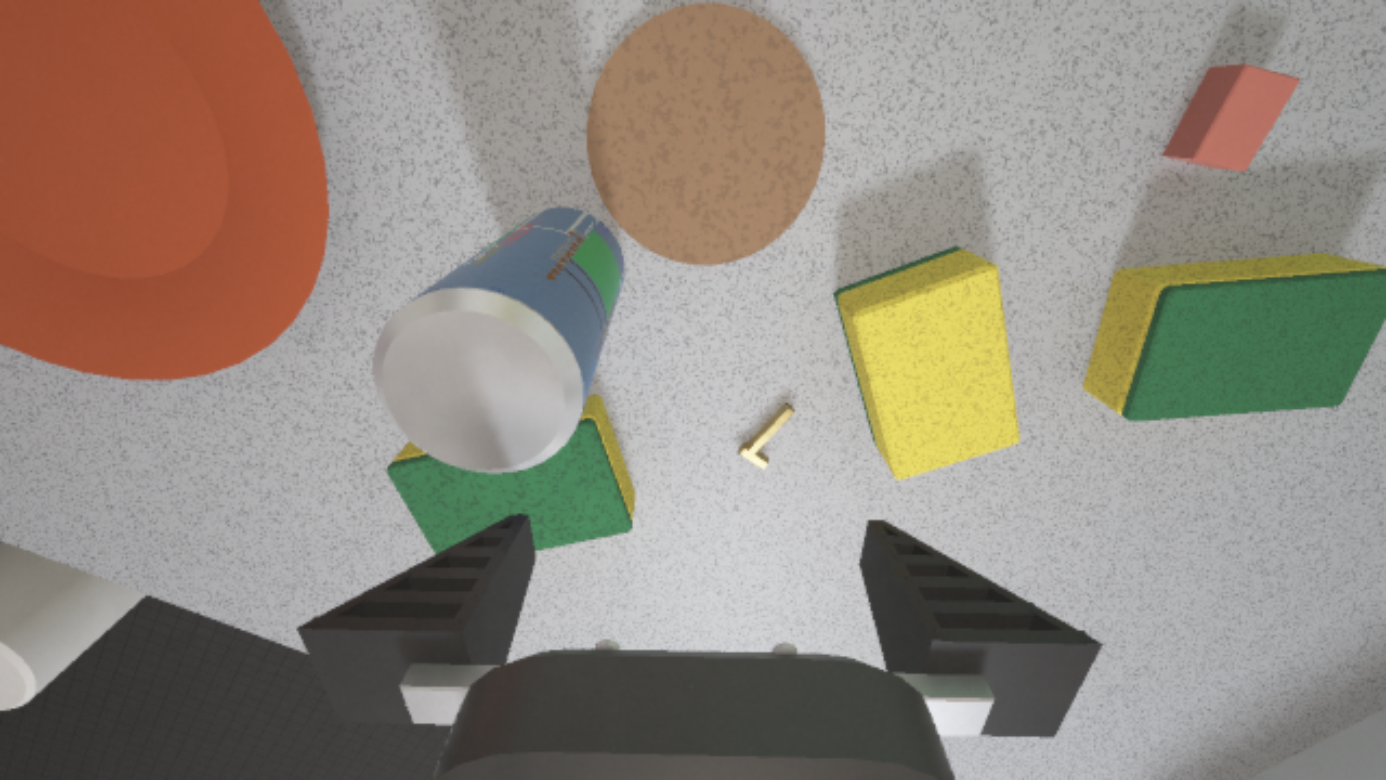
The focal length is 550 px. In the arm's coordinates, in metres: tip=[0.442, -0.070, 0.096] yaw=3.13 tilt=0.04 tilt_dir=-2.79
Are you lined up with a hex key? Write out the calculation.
Hex key: at (763, 436)
Going straight down, the gripper lands at: (689, 354)
Gap right in the image ≈ 0.040 m
Gap up in the image ≈ -0.046 m
Image right, in the arm's axes = (cos(yaw), sin(yaw)) = (cos(3.13), sin(3.13)) = (-1.000, 0.012)
Image up, in the arm's axes = (-sin(yaw), cos(yaw)) = (-0.012, -1.000)
Move = gap right · image right + gap up · image up = 0.040 · (-1.000, 0.012) + (-0.046) · (-0.012, -1.000) = (-0.039, 0.046) m
Target = tip + move = (0.442, -0.070) + (-0.039, 0.046) = (0.403, -0.024) m
Distance to move = √((-0.039)² + 0.046²) = 0.060 m
Lined up (within 0.02 m)? 0.060 ≥ 0.02, so no
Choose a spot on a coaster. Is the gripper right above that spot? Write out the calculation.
Coaster: at (707, 133)
Going straight down, the gripper lands at: (689, 354)
Gap right in the image ≈ 0.007 m
Gap up in the image ≈ 0.102 m
Image right, in the arm's axes = (cos(yaw), sin(yaw)) = (cos(3.13), sin(3.13)) = (-1.000, 0.012)
Image up, in the arm's axes = (-sin(yaw), cos(yaw)) = (-0.012, -1.000)
Move = gap right · image right + gap up · image up = 0.007 · (-1.000, 0.012) + 0.102 · (-0.012, -1.000) = (-0.008, -0.102) m
Target = tip + move = (0.442, -0.070) + (-0.008, -0.102) = (0.434, -0.172) m
Distance to move = √((-0.008)² + (-0.102)²) = 0.102 m
Lined up (within 0.02 m)? 0.102 ≥ 0.02, so no
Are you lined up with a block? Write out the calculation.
Block: at (1231, 115)
Going straight down, the gripper lands at: (689, 354)
Gap right in the image ≈ 0.216 m
Gap up in the image ≈ 0.110 m
Image right, in the arm's axes = (cos(yaw), sin(yaw)) = (cos(3.13), sin(3.13)) = (-1.000, 0.012)
Image up, in the arm's axes = (-sin(yaw), cos(yaw)) = (-0.012, -1.000)
Move = gap right · image right + gap up · image up = 0.216 · (-1.000, 0.012) + 0.110 · (-0.012, -1.000) = (-0.217, -0.107) m
Target = tip + move = (0.442, -0.070) + (-0.217, -0.107) = (0.225, -0.177) m
Distance to move = √((-0.217)² + (-0.107)²) = 0.242 m
Lined up (within 0.02 m)? 0.242 ≥ 0.02, so no
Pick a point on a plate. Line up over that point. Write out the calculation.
Plate: at (152, 185)
Going straight down, the gripper lands at: (689, 354)
Gap right in the image ≈ -0.229 m
Gap up in the image ≈ 0.080 m
Image right, in the arm's axes = (cos(yaw), sin(yaw)) = (cos(3.13), sin(3.13)) = (-1.000, 0.012)
Image up, in the arm's axes = (-sin(yaw), cos(yaw)) = (-0.012, -1.000)
Move = gap right · image right + gap up · image up = -0.229 · (-1.000, 0.012) + 0.080 · (-0.012, -1.000) = (0.228, -0.083) m
Target = tip + move = (0.442, -0.070) + (0.228, -0.083) = (0.670, -0.153) m
Distance to move = √(0.228² + (-0.083)²) = 0.243 m
Lined up already (within 0.02 m)? 0.243 ≥ 0.02, so no
